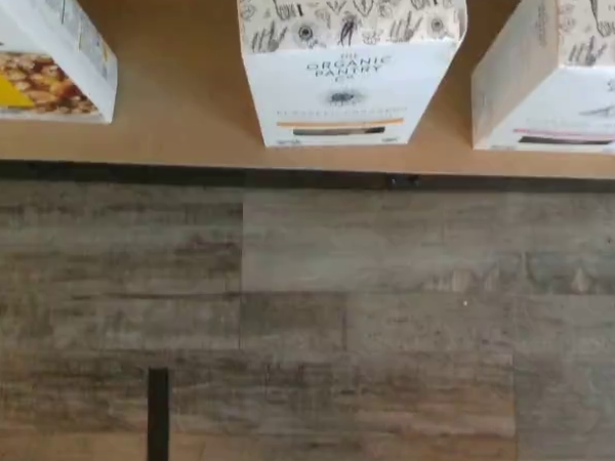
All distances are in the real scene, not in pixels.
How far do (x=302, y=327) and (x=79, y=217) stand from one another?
0.231 metres

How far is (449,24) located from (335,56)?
0.063 meters

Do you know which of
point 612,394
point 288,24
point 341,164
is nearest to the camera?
point 288,24

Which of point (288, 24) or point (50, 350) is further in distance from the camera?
point (50, 350)

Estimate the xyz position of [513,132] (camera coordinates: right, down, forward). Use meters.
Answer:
(0.152, -0.072, 0.458)

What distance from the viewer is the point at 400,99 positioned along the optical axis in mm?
413

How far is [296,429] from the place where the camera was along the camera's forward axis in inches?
21.54

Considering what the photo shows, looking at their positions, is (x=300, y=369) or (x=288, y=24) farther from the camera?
(x=300, y=369)

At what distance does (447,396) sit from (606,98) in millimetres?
291

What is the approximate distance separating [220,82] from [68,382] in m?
0.298

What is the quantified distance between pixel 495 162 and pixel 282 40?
0.817 ft

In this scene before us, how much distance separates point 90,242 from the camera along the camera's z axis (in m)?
0.576

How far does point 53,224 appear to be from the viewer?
0.578 metres

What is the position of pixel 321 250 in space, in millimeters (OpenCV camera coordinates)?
(13, 19, 573)

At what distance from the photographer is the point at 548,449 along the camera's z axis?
0.541 meters

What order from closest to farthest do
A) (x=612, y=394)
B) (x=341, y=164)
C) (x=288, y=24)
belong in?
(x=288, y=24) < (x=341, y=164) < (x=612, y=394)

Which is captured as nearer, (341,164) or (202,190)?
(341,164)

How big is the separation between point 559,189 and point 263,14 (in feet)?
1.182

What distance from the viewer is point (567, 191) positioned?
22.72 inches

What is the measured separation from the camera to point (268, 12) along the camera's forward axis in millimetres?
336

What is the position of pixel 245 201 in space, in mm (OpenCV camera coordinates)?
(-58, -27, 581)

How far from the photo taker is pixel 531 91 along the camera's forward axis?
1.233 feet

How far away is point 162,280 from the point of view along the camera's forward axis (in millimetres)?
570
